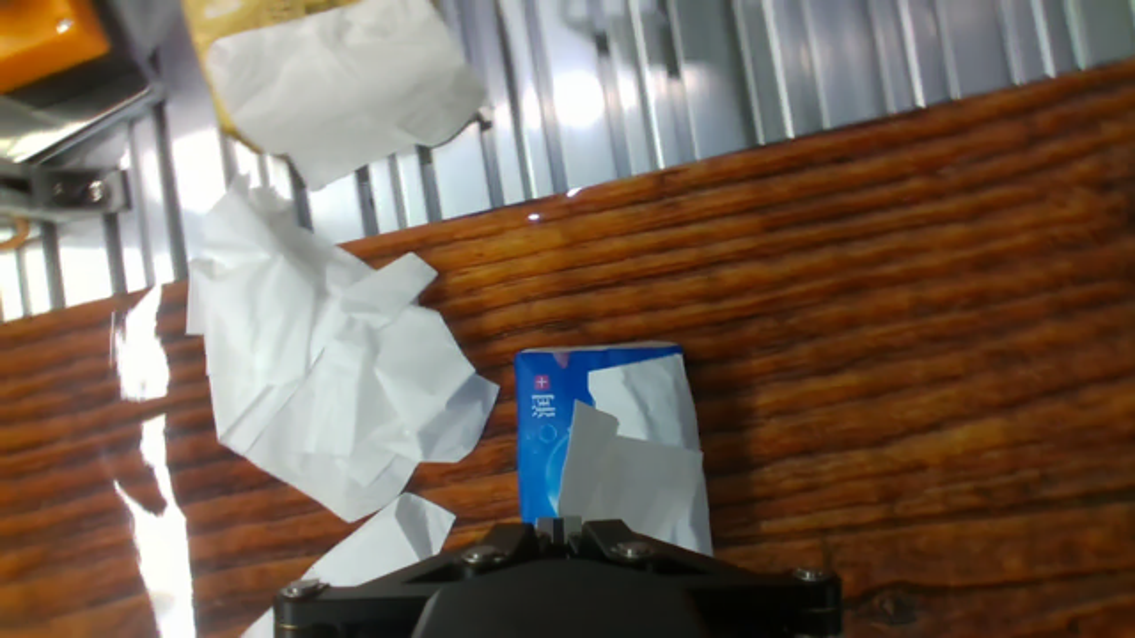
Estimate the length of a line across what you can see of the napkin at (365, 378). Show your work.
Real size ≈ 20.0 cm
Opposite edges: (189, 271), (474, 444)
Apparent size = √((474 - 189)² + (444 - 271)²) = 333 px
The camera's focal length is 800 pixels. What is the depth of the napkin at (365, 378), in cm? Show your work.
Distance = focal length × real size / apparent size = 800 × 20.0 / 333 = 48.0 cm
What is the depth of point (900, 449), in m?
0.473
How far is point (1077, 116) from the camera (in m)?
0.477
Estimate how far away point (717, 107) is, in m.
0.486
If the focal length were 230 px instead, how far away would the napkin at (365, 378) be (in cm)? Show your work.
Distance = focal length × real size / apparent size = 230 × 20.0 / 333 = 13.8 cm
